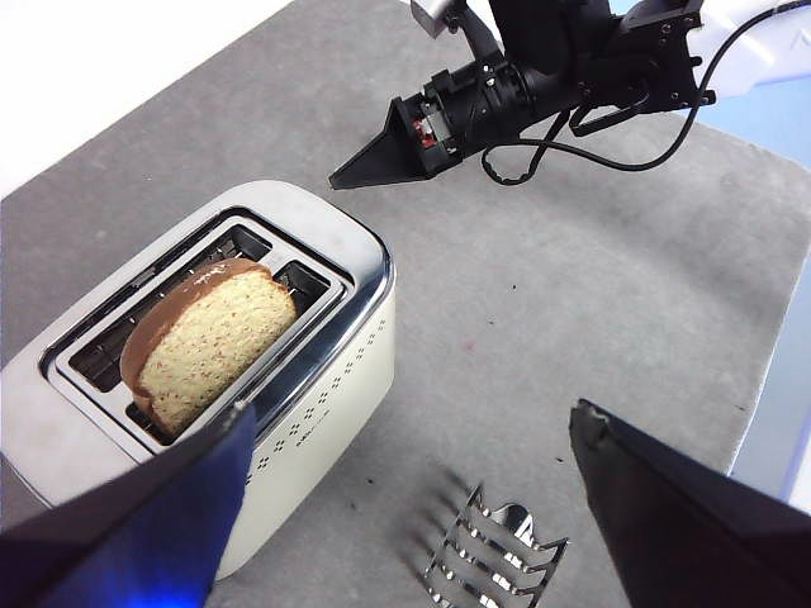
Query: Left or right: which way must the jaws travel to line up with the rack seen at x=488, y=557?
A) right
B) left
Result: A)
Query: In the picture from the camera on the wrist, what's the up/down difference between the rack seen at x=488, y=557 and the gripper's direction line?
A) 28.0cm down
B) 28.0cm up
Result: A)
Query: Depth estimate for the rack seen at x=488, y=557, please.
A) 46.2cm
B) 31.7cm
C) 67.2cm
Result: A)
